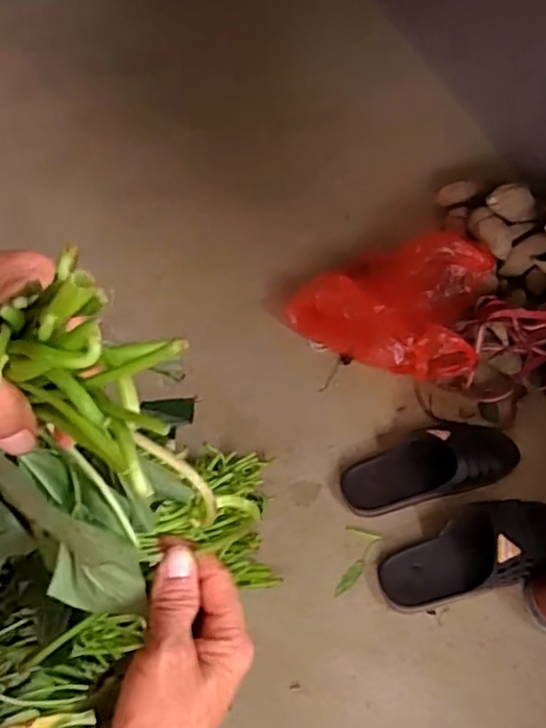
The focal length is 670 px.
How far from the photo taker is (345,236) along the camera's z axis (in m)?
1.457

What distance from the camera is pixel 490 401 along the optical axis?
3.322ft

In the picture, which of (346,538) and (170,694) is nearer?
(170,694)

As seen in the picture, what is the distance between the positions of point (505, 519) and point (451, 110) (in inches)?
62.31

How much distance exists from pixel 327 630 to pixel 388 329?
0.464 m

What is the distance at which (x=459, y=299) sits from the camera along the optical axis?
45.41 inches

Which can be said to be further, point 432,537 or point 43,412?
point 432,537

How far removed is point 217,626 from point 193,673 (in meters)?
0.026

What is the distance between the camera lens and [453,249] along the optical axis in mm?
1062

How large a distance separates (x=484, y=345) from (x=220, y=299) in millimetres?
442

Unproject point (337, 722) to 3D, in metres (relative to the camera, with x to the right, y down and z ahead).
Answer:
(0.075, 0.410, 0.739)

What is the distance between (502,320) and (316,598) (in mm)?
521

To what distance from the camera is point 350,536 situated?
2.897ft

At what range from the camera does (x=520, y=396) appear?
1035mm

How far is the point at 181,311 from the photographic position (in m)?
1.135

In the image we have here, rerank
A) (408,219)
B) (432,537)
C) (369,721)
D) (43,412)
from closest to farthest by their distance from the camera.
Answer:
(43,412)
(369,721)
(432,537)
(408,219)

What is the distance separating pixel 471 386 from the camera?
1.028 m

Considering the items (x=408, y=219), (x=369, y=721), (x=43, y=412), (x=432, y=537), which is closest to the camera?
(x=43, y=412)

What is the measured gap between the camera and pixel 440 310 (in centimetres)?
116.0

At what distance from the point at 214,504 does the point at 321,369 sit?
0.780 metres

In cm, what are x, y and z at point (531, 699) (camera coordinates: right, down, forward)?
(30.6, 39.6, 74.3)

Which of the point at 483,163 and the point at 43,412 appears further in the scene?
the point at 483,163

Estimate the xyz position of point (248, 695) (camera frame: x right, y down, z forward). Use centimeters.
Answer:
(-2.7, 38.3, 75.9)
